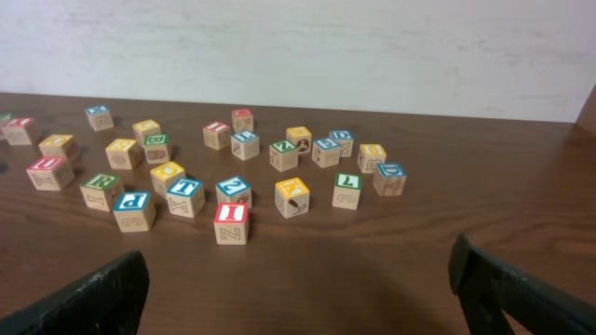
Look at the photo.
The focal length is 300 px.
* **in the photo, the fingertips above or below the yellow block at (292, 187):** Below.
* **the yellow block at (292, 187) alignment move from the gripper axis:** Left by 0.4 cm, down by 9.0 cm.
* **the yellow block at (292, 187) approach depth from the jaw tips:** 22.5 cm.
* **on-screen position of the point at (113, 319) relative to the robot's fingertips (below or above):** Below.
